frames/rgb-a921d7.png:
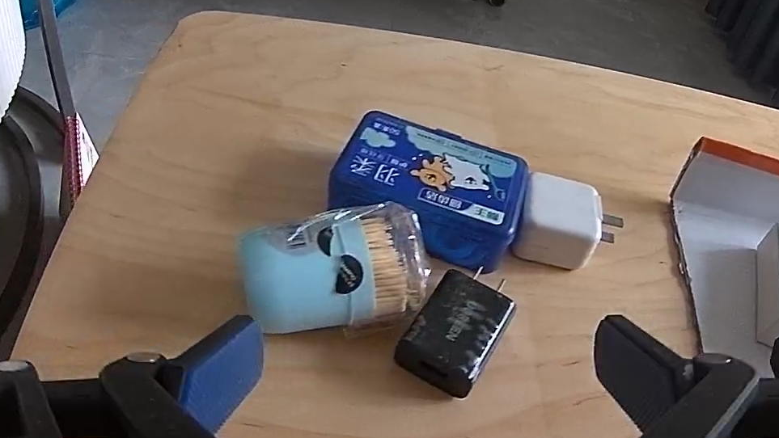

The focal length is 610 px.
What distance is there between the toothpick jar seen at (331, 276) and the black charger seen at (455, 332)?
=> Approx. 4.8cm
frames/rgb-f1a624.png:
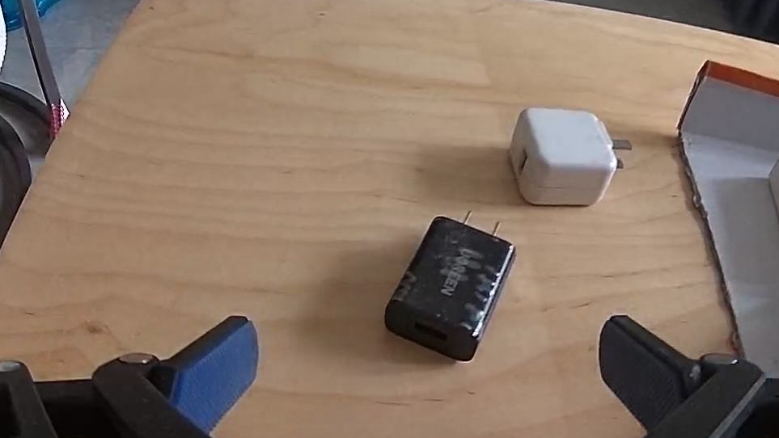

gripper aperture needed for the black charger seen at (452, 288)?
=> Approx. 2.9cm
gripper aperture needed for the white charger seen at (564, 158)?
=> Approx. 4.3cm
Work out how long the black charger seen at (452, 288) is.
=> Approx. 4.3cm
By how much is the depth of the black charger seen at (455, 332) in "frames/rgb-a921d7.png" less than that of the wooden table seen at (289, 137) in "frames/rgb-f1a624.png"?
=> 3.6cm
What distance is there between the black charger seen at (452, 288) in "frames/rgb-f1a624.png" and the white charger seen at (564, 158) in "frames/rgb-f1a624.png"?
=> Approx. 7.2cm
